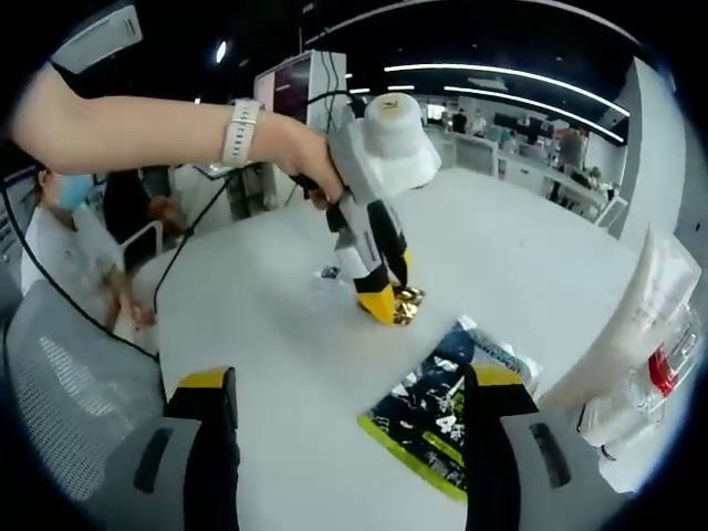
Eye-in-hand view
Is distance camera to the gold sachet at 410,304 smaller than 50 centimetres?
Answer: Yes.
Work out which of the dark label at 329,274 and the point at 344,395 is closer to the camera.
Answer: The point at 344,395.
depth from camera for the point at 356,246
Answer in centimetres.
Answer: About 19.0 centimetres.
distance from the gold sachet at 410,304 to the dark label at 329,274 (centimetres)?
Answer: About 11.5 centimetres.
